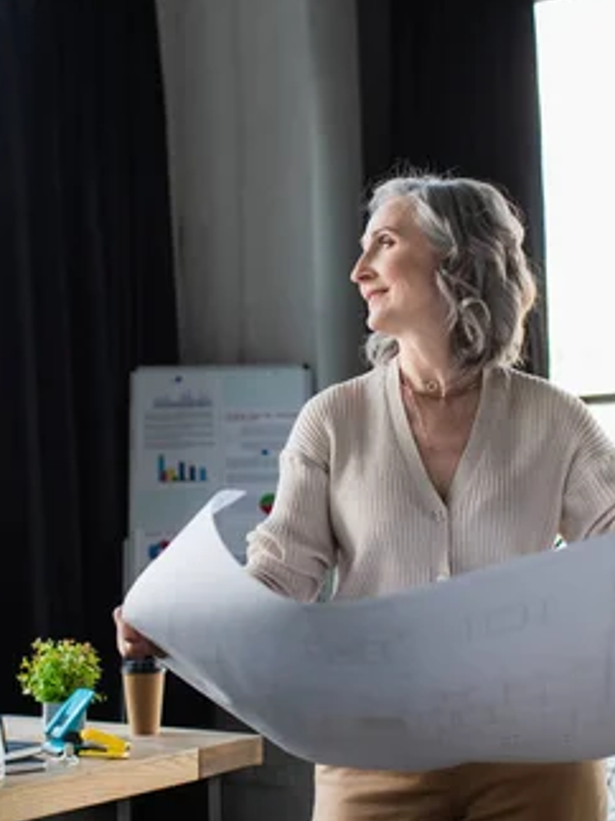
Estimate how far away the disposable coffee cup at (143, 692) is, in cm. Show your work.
Endpoints: (143, 657), (143, 736)
Physical size: about 14.9 cm
Apparent size = 736 - 657 = 79 px
Focal length: about 1380 px
Distance from the camera = focal length * physical size / apparent size = 1380 * 14.9 / 79 = 260.3 cm
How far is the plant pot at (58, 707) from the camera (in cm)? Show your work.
Endpoints: (43, 724), (81, 698)
Physical size: about 8.5 cm
Apparent size = sqrt((81 - 43)^2 + (724 - 698)^2) = 46 px
Distance from the camera = focal length * physical size / apparent size = 1380 * 8.5 / 46 = 255.0 cm
